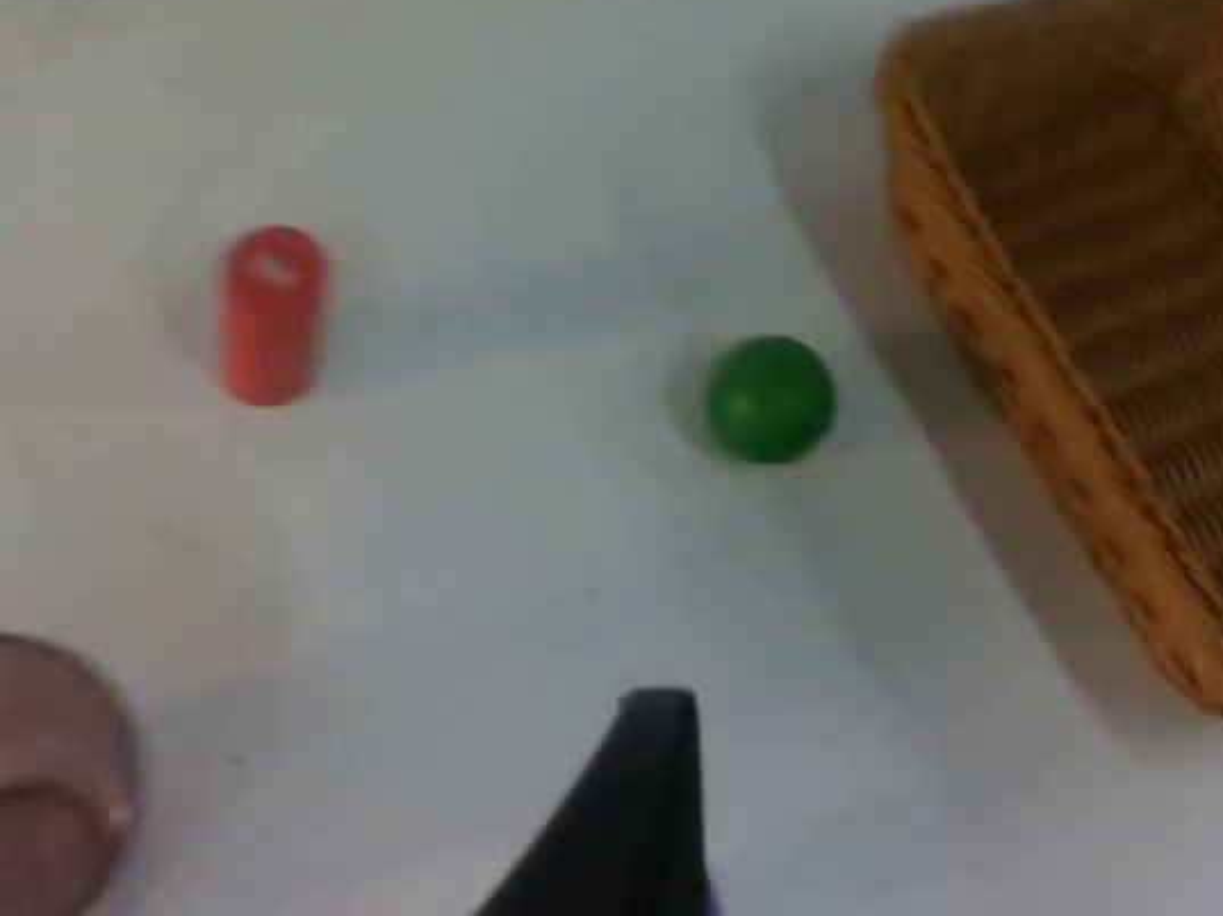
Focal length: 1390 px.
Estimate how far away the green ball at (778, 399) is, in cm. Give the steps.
Real size ≈ 4.2 cm
Edge pixels: (707, 399), (834, 399)
Size in pixels = 834 - 707 = 127 px
Depth = focal length · real size / size in pixels = 1390 · 4.2 / 127 = 46.0 cm
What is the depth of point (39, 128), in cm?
43.9
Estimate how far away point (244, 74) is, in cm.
47.0
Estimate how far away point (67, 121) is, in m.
0.44
